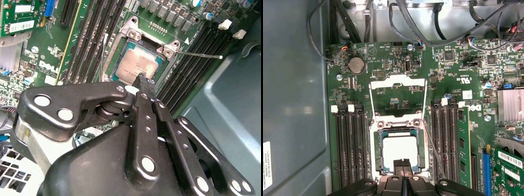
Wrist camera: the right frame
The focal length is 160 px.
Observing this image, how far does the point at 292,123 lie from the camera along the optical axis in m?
0.137

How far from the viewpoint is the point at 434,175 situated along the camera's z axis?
0.701 feet

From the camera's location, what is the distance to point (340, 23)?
228 millimetres

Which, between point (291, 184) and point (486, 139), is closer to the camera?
point (291, 184)

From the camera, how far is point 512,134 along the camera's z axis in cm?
21.7

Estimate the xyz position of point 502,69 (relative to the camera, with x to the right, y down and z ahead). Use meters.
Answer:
(0.149, -0.041, 0.217)

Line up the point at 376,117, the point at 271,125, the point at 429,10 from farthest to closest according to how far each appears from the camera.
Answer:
the point at 429,10, the point at 376,117, the point at 271,125

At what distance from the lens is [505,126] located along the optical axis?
0.708ft

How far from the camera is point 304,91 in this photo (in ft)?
0.522

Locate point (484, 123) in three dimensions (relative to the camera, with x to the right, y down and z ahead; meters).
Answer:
(0.123, 0.032, 0.216)

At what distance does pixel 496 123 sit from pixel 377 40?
0.200 m

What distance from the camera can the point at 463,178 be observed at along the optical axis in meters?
0.198

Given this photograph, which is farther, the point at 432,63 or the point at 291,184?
the point at 432,63

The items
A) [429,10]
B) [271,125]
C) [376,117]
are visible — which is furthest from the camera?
[429,10]

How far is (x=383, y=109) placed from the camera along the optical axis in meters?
0.213

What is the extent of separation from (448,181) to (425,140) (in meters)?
0.111

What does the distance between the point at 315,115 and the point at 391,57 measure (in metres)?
0.116

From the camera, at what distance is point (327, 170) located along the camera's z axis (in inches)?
8.05

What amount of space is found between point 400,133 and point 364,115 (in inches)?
2.10

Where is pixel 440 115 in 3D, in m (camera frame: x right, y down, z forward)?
(0.063, 0.021, 0.211)

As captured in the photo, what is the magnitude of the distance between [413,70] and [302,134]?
0.147 m

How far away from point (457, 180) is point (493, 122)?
0.298 ft

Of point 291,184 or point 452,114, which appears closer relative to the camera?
point 291,184
